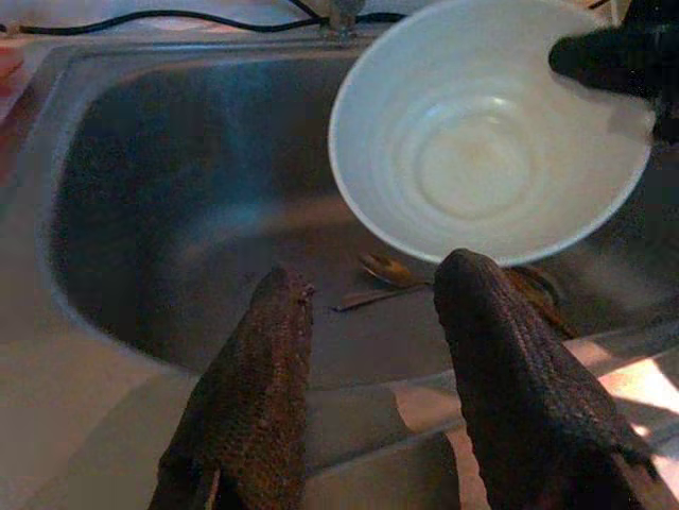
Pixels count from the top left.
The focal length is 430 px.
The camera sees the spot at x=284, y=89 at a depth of 42.1 centimeters.
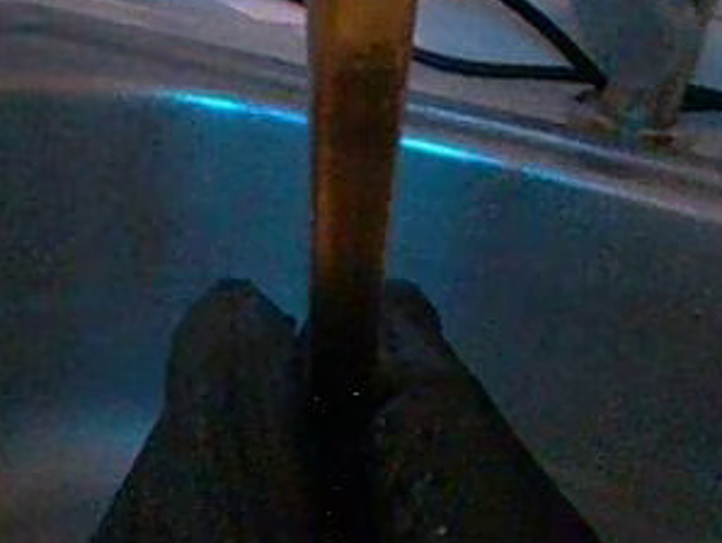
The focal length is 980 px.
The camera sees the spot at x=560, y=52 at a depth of 40.8 centimeters.
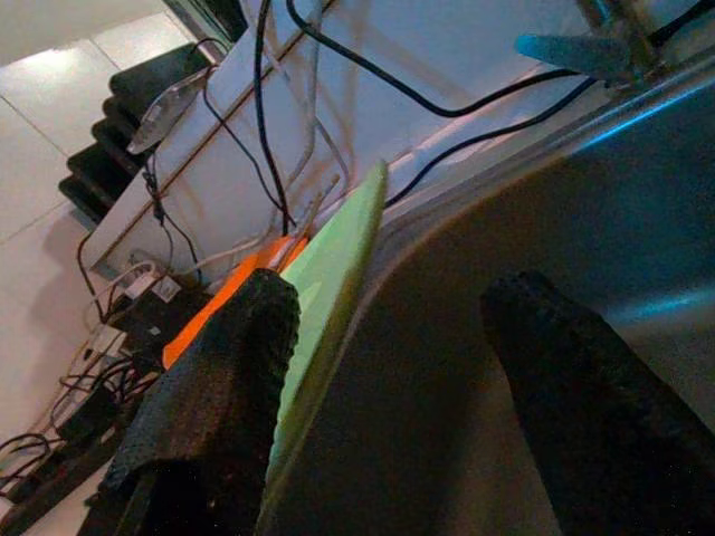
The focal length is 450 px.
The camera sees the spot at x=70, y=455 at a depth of 59.6 centimeters.
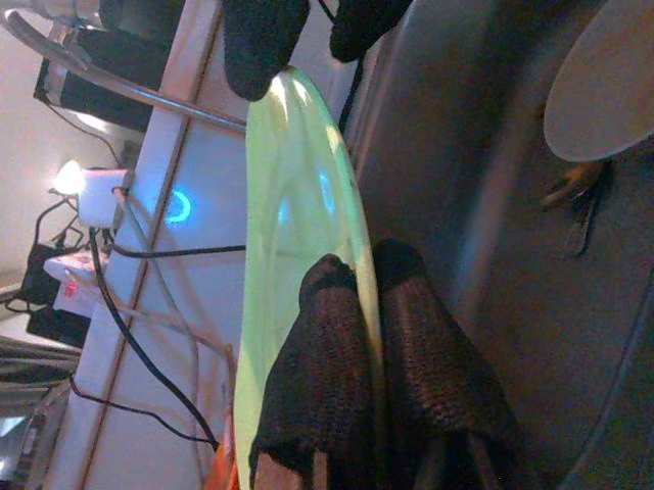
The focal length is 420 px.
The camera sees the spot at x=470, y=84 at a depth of 48.3 centimeters.
